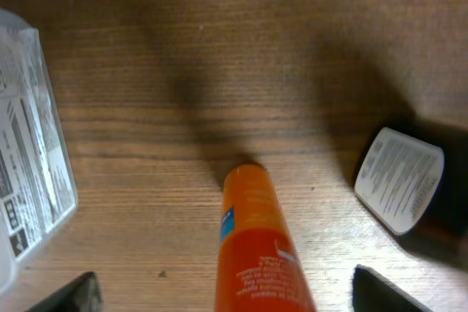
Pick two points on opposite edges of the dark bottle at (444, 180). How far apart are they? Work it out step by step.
Physical span ≈ 5.2 cm
Endpoints: (420, 254), (462, 129)
Apparent span = √((462 - 420)² + (254 - 129)²) = 132 px
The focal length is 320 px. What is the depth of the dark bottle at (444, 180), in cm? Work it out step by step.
Distance from the camera = focal length · physical span / apparent span = 320 · 5.2 / 132 = 12.6 cm
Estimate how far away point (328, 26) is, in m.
0.15
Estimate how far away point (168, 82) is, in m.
0.17
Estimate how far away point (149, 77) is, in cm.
16.5
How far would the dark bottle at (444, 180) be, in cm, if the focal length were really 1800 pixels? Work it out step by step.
Distance from the camera = focal length · physical span / apparent span = 1800 · 5.2 / 132 = 70.9 cm
